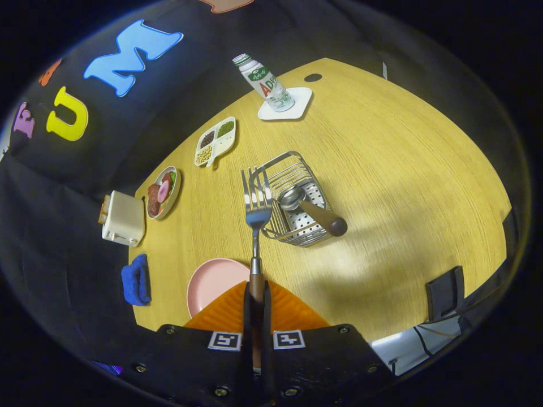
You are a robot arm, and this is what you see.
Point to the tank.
This photo doesn't show any tank.
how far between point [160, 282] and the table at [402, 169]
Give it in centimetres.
It comes to 60.9 centimetres.
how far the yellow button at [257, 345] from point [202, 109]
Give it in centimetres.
The camera can't see the yellow button from here.
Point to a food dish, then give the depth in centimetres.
[163, 191], 52.2 centimetres
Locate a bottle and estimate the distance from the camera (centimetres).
[263, 82], 31.1 centimetres
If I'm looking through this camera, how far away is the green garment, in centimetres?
No green garment in view, so I can't say.
